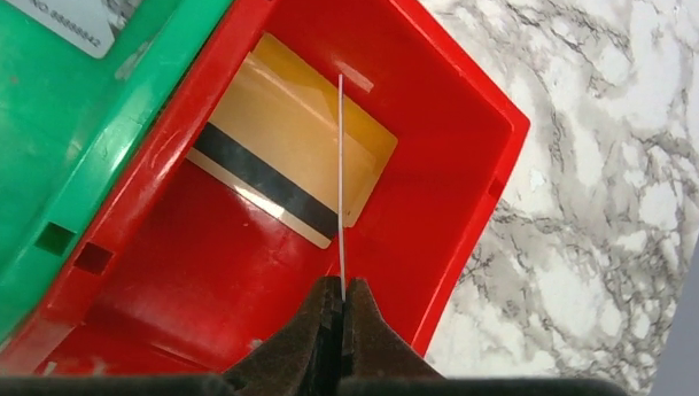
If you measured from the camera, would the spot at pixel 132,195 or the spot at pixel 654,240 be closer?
spot at pixel 132,195
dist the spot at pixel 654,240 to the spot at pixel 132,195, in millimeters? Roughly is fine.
401
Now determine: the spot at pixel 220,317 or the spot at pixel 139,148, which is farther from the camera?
spot at pixel 220,317
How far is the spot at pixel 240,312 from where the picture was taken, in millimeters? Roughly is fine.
223
